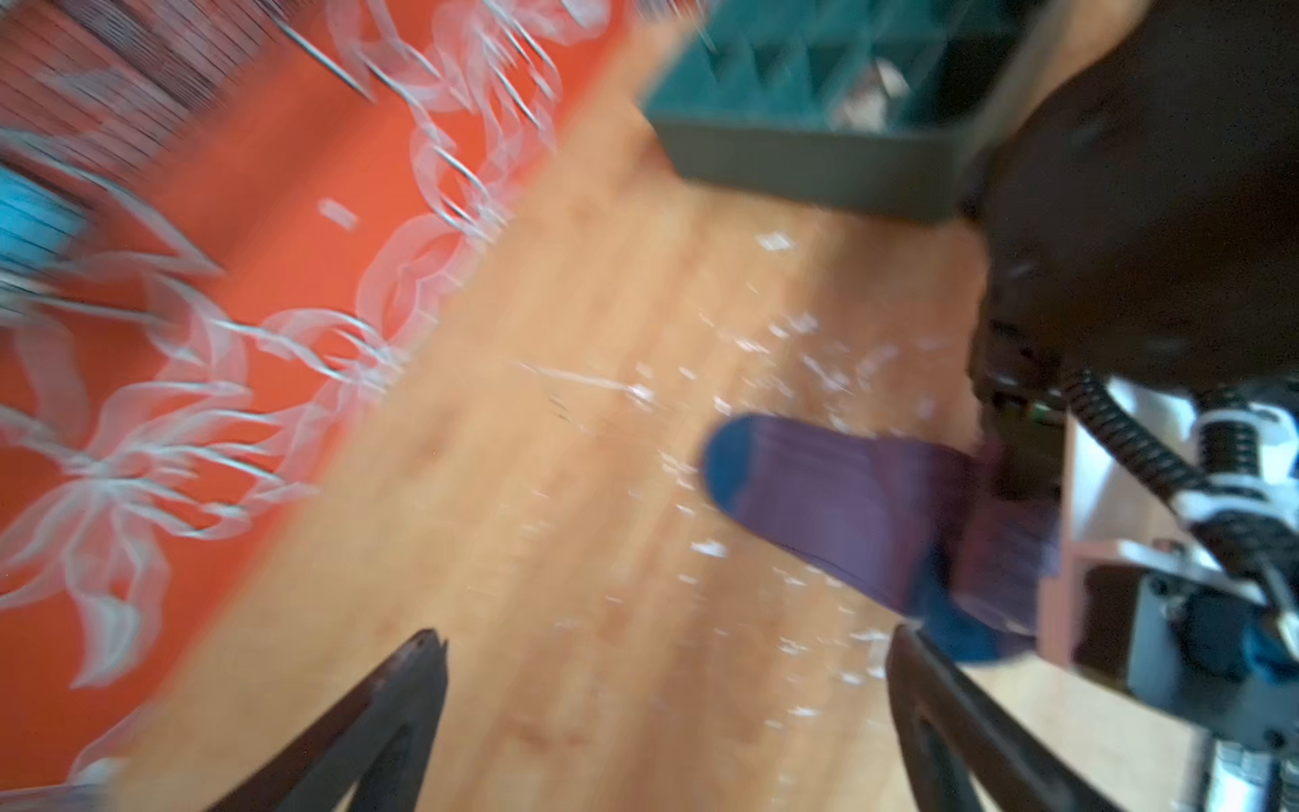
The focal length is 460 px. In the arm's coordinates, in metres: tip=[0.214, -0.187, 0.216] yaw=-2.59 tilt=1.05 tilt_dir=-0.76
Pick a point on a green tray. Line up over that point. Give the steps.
Green tray: pixel (809, 161)
Where the gripper would land: (805, 669)
Error right in the image ≈ 0.065 m
Error up in the image ≈ 0.325 m
Image right, in the arm's axes = (cos(yaw), sin(yaw)) = (cos(-2.59), sin(-2.59)) = (-0.852, -0.524)
Image up, in the arm's axes = (-sin(yaw), cos(yaw)) = (0.524, -0.852)
Move = error right × image right + error up × image up = 0.065 × (-0.852, -0.524) + 0.325 × (0.524, -0.852) = (0.115, -0.311) m
New position = tip + move = (0.214, -0.187) + (0.115, -0.311) = (0.329, -0.498) m
Distance to move = √(0.115² + (-0.311)²) = 0.332 m
Lined up before moving (within 0.02 m)? 0.332 ≥ 0.02, so no
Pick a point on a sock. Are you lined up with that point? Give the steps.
Sock: pixel (843, 506)
Where the gripper would land: (805, 669)
Error right in the image ≈ 0.038 m
Error up in the image ≈ 0.080 m
Image right, in the arm's axes = (cos(yaw), sin(yaw)) = (cos(-2.59), sin(-2.59)) = (-0.852, -0.524)
Image up, in the arm's axes = (-sin(yaw), cos(yaw)) = (0.524, -0.852)
Move = error right × image right + error up × image up = 0.038 × (-0.852, -0.524) + 0.080 × (0.524, -0.852) = (0.010, -0.088) m
New position = tip + move = (0.214, -0.187) + (0.010, -0.088) = (0.224, -0.275) m
Distance to move = √(0.010² + (-0.088)²) = 0.089 m
Lined up (within 0.02 m)? 0.089 ≥ 0.02, so no
